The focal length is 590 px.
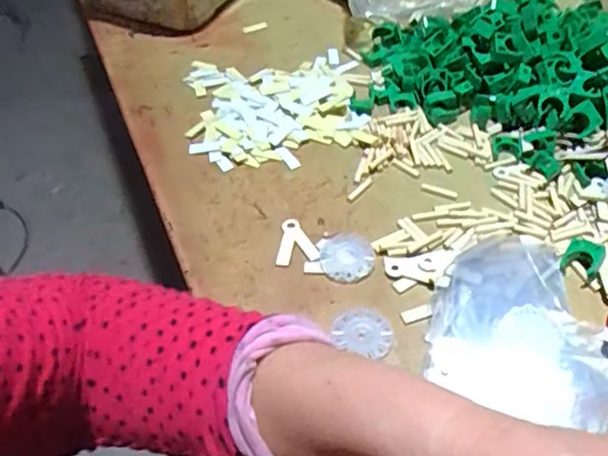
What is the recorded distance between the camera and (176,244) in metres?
0.443

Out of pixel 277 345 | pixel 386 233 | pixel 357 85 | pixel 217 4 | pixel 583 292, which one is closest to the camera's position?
pixel 277 345

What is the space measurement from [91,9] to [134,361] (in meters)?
0.564

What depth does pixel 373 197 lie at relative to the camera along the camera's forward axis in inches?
18.44

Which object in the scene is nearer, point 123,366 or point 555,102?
point 123,366

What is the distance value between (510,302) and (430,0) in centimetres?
33.9

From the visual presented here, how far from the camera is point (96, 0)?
2.279ft

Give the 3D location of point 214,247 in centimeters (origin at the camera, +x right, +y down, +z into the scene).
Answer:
(-6.6, 1.5, 44.2)

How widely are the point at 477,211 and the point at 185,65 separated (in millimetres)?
344

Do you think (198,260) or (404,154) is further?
(404,154)

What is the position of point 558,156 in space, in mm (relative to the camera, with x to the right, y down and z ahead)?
(214, -61, 483)

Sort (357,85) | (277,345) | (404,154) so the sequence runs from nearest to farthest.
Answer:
(277,345), (404,154), (357,85)

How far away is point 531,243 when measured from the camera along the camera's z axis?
1.373 feet

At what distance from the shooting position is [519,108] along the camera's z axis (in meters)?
0.493

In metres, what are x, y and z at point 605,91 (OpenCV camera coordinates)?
(0.251, -0.114, 0.478)

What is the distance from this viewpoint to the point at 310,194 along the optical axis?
1.553 feet

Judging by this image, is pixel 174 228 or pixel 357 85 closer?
pixel 174 228

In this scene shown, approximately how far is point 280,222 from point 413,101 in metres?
0.183

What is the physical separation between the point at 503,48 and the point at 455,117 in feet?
0.225

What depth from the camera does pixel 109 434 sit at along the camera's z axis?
0.999ft

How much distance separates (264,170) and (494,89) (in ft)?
0.700

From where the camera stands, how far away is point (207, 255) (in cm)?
43.4

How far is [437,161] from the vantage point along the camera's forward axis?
1.603 feet
